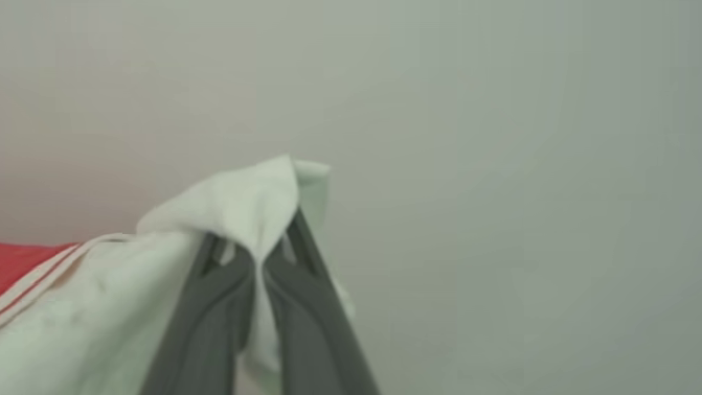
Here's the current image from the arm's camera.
<question>What's the depth of the spot at pixel (375, 157) in this frame? Answer in centimeters. Roughly is fine. Number only.</question>
<answer>29</answer>
<question>Checking: how far is the spot at pixel (492, 275) from my camera right now? Answer in centimeters. Roughly is fine. Number only.</question>
<answer>33</answer>
<question>Of the spot at pixel (612, 369) and the spot at pixel (517, 56), which lies nearer to the camera?</question>
<answer>spot at pixel (517, 56)</answer>
<question>Check whether the distance from the camera to the spot at pixel (408, 79) exceeds 10 centimeters.</question>
<answer>Yes.</answer>
<question>What's the camera depth reading for the spot at pixel (339, 155)? Answer in centimeters. Roughly is fine. Number only.</question>
<answer>28</answer>
<question>What's the range from the camera to the spot at pixel (166, 72)? Answer in centimeters. Roughly is fine. Number only.</question>
<answer>25</answer>
